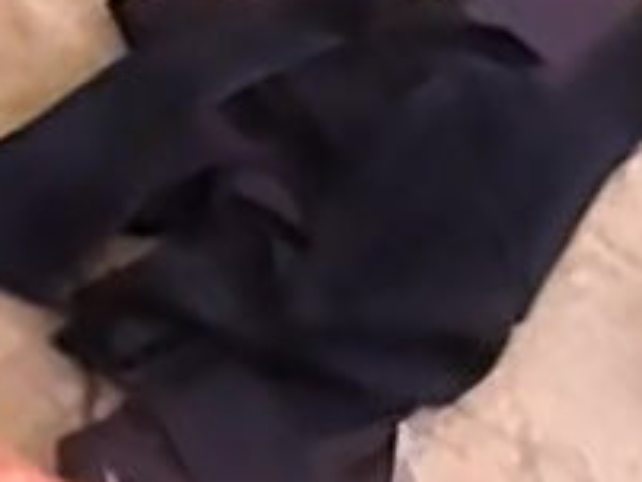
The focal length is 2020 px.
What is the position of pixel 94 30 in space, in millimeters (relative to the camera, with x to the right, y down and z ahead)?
(-99, -93, 884)

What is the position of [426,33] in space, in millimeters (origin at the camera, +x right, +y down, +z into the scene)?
(43, -86, 846)

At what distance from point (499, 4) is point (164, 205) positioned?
17.8cm

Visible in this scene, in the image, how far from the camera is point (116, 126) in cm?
81.4

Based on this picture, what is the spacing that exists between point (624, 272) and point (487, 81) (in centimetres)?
9.5

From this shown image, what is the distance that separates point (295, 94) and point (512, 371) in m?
0.14

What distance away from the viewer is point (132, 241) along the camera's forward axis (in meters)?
0.81

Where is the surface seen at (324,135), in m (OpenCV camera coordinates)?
(0.001, -0.042, 0.809)

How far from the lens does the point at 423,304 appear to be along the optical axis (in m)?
0.77

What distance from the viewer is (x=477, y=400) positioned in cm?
80.7

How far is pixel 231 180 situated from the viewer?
2.620ft

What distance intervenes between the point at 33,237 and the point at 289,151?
108 millimetres

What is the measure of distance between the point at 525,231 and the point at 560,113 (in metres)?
0.06

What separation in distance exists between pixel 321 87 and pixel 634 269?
0.15 m

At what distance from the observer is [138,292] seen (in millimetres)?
789

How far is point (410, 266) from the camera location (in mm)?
795

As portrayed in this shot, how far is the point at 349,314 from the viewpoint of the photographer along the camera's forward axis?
75.8 cm

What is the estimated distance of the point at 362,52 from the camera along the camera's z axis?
825 mm
